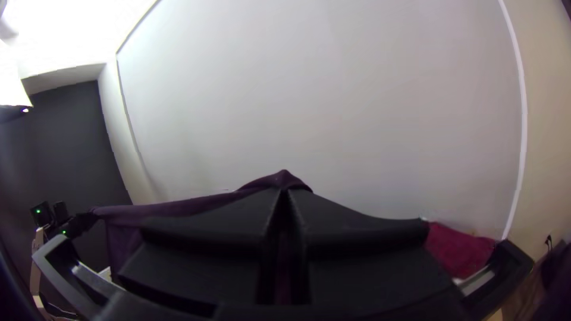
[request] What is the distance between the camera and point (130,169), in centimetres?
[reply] roughly 117.1 cm
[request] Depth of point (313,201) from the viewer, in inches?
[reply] roughly 2.7 in
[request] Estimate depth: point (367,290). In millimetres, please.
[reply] roughly 29 mm
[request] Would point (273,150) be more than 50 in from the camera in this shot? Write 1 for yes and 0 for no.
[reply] 0
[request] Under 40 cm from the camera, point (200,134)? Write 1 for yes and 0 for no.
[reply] 0
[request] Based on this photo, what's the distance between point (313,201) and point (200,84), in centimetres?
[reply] roughly 78.3 cm
